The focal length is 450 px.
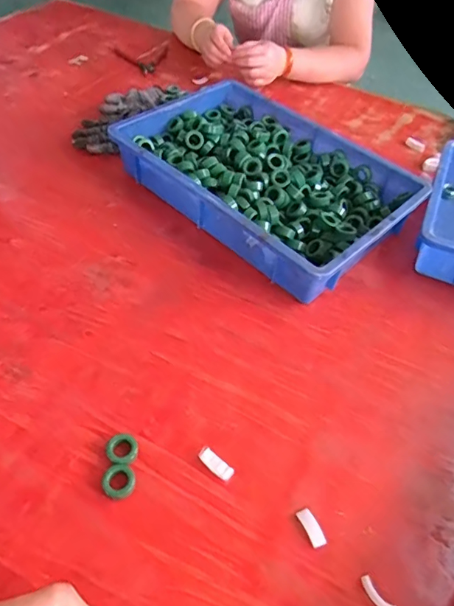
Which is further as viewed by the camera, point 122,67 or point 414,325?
point 122,67

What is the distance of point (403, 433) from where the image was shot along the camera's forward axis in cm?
50.4

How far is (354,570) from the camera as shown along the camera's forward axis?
412mm

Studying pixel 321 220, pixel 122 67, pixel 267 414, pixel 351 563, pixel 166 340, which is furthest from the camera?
pixel 122 67

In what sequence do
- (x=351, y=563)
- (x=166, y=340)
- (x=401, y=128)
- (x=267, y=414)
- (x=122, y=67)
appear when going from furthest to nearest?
(x=122, y=67), (x=401, y=128), (x=166, y=340), (x=267, y=414), (x=351, y=563)

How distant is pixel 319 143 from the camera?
0.770 meters

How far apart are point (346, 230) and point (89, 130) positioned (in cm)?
49.5

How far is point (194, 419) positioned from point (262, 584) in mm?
168

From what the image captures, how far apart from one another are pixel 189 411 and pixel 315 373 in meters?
0.163

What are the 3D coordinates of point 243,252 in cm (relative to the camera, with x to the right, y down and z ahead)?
(2.3, -7.1, 63.9)

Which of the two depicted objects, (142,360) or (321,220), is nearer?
(142,360)

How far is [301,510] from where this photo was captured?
0.442 m

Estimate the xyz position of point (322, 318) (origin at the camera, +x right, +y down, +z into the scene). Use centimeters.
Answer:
(12.8, 2.1, 60.7)

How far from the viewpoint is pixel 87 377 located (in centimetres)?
52.5

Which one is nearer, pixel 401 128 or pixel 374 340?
pixel 374 340

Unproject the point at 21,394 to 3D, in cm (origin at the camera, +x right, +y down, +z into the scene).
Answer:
(-22.8, 10.1, 50.2)

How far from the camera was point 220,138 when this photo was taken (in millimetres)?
753

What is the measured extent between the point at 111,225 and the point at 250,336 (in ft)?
0.931

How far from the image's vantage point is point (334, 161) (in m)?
0.753

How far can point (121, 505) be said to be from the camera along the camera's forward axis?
17.09 inches

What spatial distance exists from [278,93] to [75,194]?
553 millimetres

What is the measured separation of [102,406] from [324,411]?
0.820 ft

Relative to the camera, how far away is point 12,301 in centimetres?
58.0
